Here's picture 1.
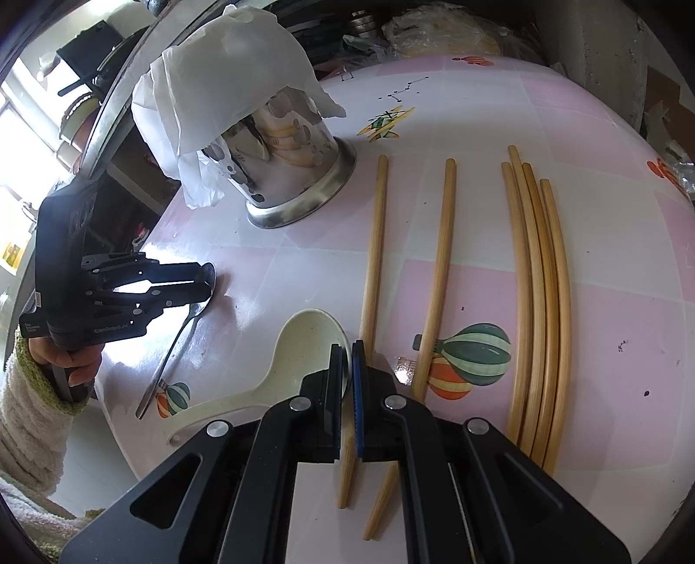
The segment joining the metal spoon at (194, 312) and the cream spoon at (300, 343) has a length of 12.8 cm.
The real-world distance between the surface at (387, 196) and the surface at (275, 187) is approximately 8.5 cm.
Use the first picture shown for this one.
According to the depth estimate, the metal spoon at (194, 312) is 21.2 cm from the camera.
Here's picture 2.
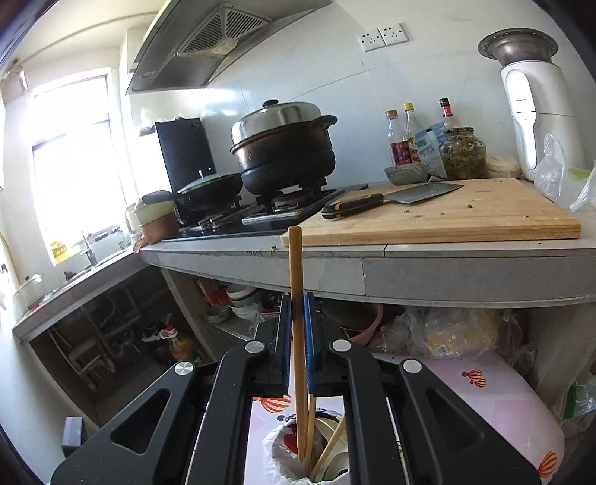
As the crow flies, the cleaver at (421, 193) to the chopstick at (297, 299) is 34.6 cm.
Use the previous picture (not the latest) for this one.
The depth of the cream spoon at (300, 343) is 14.6 cm.
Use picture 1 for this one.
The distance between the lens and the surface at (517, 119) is 16.4 cm.
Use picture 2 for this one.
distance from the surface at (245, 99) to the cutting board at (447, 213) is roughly 105.0 cm
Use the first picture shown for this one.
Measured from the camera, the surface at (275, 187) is 19.0 cm away.
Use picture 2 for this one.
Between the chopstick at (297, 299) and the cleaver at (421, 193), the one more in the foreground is the chopstick.
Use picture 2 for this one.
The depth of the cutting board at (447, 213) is 25.0 cm.
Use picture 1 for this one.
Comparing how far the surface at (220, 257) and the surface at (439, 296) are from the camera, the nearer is the surface at (439, 296).
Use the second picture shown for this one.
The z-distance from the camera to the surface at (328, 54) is 63.0 cm.
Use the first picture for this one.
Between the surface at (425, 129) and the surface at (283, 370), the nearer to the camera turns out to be the surface at (283, 370).
